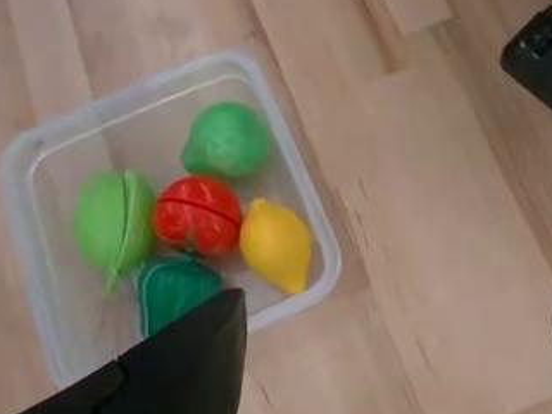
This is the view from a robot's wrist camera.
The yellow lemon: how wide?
Something like 4.4 cm.
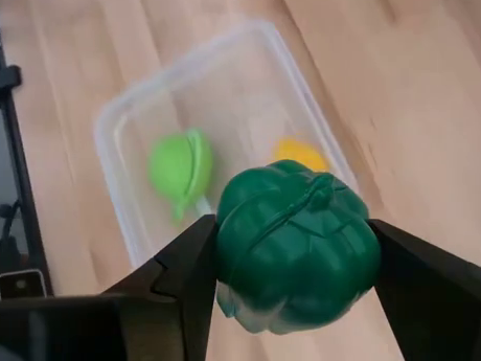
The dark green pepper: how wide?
Something like 4.3 cm.
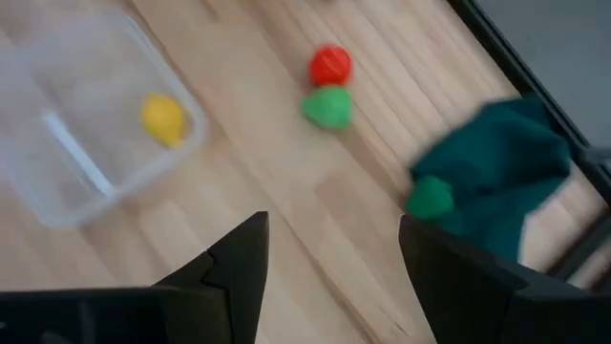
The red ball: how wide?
Something like 5.0 cm.
